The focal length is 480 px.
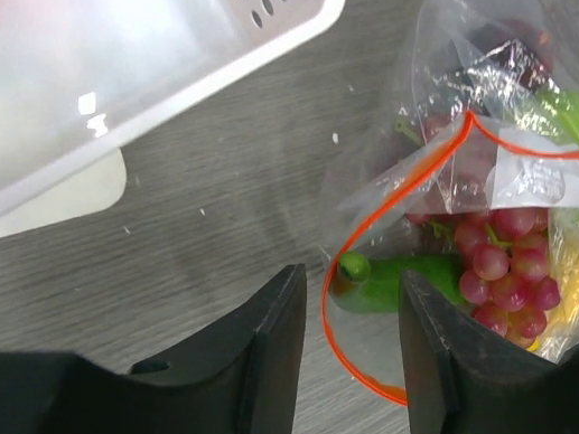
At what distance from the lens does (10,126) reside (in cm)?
21.7

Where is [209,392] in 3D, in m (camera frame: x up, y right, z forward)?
(-0.020, -0.009, 0.057)

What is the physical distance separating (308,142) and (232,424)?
209 millimetres

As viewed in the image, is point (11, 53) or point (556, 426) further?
point (11, 53)

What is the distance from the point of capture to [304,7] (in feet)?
0.603

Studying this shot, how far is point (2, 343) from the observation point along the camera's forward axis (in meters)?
0.221

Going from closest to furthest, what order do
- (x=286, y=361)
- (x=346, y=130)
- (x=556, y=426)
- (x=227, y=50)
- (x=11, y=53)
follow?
(x=556, y=426) < (x=286, y=361) < (x=11, y=53) < (x=227, y=50) < (x=346, y=130)

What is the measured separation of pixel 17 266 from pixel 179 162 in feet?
0.265

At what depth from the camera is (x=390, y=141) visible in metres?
0.269

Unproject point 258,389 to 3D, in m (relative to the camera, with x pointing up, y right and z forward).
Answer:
(-0.027, -0.005, 0.076)

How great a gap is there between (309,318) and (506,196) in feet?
0.426

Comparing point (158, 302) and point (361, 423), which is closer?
point (158, 302)

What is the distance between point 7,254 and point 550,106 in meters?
0.266

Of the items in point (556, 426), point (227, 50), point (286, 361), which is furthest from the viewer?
point (227, 50)

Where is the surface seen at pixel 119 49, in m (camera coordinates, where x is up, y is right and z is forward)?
(0.075, -0.075, 0.228)

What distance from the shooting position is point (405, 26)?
0.907 ft

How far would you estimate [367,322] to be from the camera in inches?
10.66

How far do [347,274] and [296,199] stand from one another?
107mm

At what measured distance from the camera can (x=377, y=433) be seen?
280mm

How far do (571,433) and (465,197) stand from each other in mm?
158

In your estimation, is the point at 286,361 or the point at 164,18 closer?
the point at 286,361

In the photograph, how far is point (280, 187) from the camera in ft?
0.842

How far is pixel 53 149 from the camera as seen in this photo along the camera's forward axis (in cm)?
22.2
